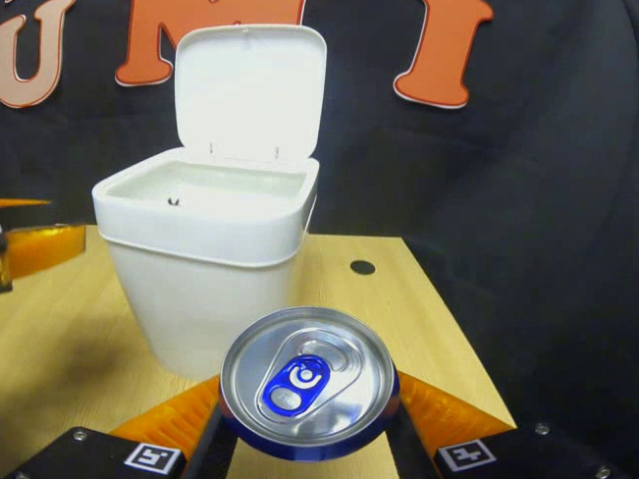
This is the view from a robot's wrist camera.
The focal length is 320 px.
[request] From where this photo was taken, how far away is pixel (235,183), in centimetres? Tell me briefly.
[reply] From where the picture was taken, pixel (235,183) is about 39.0 centimetres away.
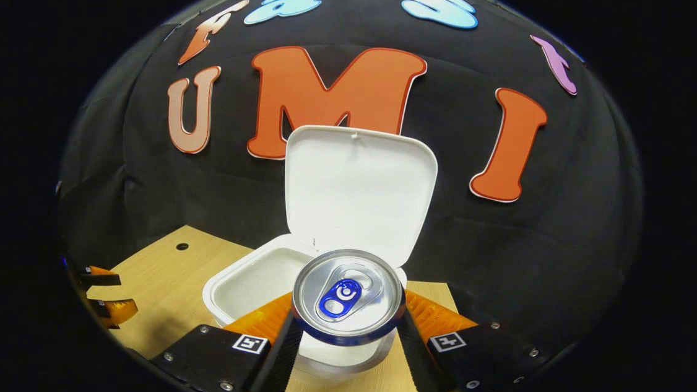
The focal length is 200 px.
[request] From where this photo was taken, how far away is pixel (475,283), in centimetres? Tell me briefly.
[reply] From where the picture was taken, pixel (475,283) is about 47.7 centimetres away.
